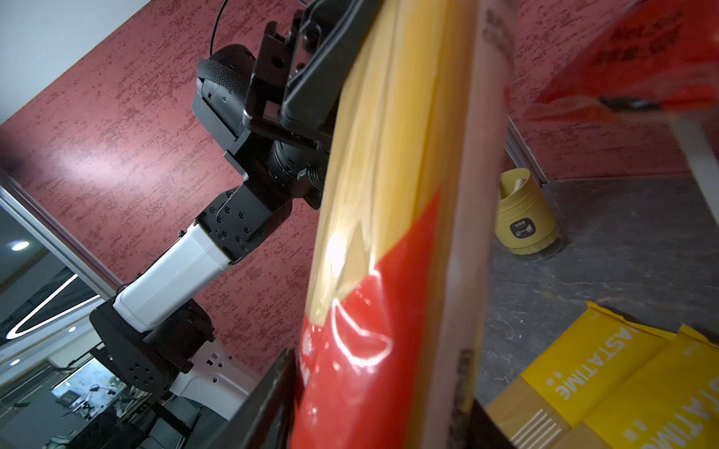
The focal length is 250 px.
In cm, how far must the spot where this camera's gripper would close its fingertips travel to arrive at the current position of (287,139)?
11.6

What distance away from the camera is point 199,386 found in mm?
333

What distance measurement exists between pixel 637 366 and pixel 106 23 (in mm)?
1074

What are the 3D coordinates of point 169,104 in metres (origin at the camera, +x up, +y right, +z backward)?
(0.254, -0.437, -0.594)

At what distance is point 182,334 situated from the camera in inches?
13.54

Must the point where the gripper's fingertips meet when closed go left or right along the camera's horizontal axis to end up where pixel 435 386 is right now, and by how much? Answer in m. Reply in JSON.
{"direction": "right", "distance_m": 0.016}

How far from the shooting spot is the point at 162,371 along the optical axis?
1.024ft

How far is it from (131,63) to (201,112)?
22.20 inches

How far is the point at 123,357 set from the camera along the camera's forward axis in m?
0.313

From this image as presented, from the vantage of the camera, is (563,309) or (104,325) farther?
(563,309)

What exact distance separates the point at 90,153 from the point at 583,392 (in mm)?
982

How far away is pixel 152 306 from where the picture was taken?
0.994 ft

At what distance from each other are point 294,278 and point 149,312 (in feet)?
1.256

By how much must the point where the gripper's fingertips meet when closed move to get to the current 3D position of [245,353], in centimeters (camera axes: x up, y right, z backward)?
(-28.3, -29.5, -58.2)

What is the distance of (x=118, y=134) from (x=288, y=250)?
18.16 inches

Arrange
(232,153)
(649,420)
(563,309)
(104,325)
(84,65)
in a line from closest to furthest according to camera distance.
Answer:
(232,153) < (649,420) < (104,325) < (563,309) < (84,65)

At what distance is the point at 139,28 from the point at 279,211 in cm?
65.5

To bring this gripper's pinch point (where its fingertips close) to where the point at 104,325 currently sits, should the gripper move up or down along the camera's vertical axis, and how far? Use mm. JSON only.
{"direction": "down", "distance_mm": 69}

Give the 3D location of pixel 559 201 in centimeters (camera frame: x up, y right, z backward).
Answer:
(4.1, 49.2, -60.5)

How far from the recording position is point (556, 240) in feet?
1.658

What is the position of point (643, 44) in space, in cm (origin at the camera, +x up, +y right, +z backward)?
(5.9, 10.4, -9.0)

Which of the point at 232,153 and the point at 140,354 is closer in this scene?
the point at 232,153

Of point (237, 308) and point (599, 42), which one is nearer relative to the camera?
point (599, 42)

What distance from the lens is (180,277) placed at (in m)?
0.282

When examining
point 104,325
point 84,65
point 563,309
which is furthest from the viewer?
point 84,65

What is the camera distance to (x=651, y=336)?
29.6 cm

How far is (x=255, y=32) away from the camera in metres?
0.608
